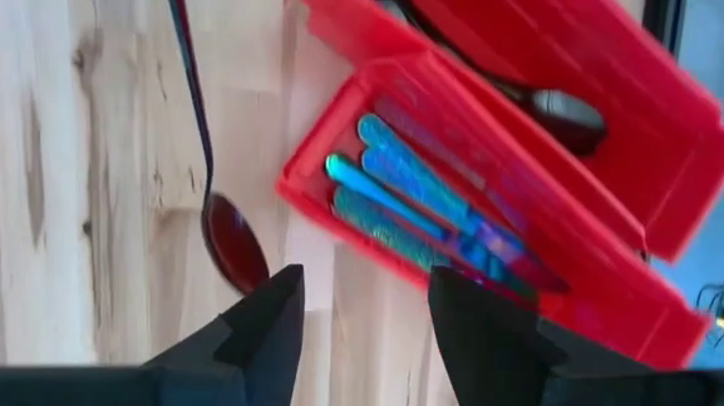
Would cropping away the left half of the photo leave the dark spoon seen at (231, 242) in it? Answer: no
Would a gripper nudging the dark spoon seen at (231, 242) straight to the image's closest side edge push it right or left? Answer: left
